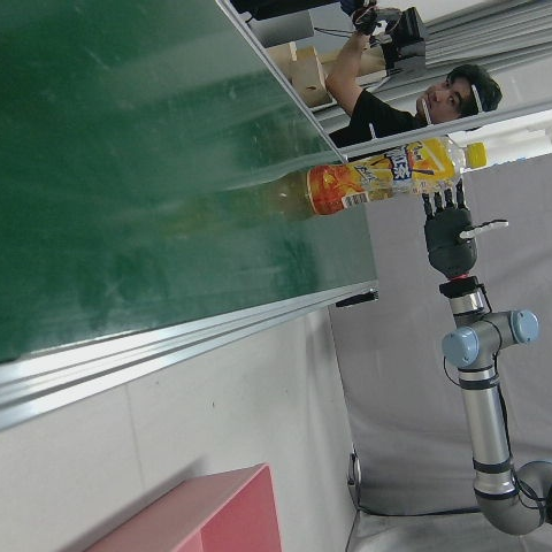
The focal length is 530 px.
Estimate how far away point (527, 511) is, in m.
1.09
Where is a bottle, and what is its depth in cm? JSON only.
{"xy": [358, 189], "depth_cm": 68.8}
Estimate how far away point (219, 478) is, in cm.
61.1
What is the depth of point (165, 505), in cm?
54.7
